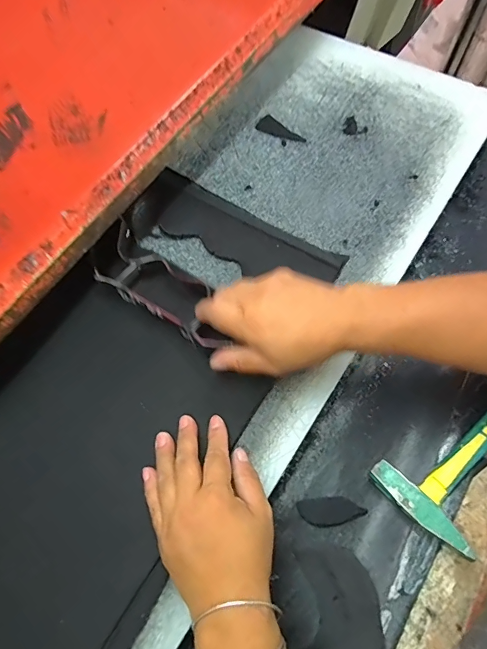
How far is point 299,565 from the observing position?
1.211 ft

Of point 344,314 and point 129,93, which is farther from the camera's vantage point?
point 129,93

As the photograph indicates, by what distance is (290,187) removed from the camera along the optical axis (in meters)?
0.500

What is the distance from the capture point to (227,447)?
0.353 m

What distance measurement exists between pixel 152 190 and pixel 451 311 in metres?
0.368

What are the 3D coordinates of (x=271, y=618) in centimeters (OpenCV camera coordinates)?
(1.9, 20.7, 28.2)

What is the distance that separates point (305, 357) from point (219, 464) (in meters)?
0.116

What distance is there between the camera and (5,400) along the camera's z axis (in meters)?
0.407

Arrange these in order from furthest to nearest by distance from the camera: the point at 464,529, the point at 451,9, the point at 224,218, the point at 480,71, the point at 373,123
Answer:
the point at 480,71 → the point at 451,9 → the point at 373,123 → the point at 224,218 → the point at 464,529

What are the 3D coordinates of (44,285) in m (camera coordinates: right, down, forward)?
(-0.184, -0.036, 0.369)

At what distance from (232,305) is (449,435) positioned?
0.253 m

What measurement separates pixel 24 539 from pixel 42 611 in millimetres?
60

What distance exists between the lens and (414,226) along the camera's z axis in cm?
46.9

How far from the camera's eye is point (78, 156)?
361 mm

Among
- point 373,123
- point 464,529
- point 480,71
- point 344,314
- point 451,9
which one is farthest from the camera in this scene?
point 480,71

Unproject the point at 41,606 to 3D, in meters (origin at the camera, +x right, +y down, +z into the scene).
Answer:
(-0.169, 0.237, 0.335)

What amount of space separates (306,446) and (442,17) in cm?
174.7

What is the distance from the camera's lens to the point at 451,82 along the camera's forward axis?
0.554 metres

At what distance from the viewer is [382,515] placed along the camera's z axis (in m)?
0.376

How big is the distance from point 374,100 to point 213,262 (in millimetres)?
335

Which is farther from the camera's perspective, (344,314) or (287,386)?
(287,386)

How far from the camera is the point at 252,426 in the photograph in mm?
387
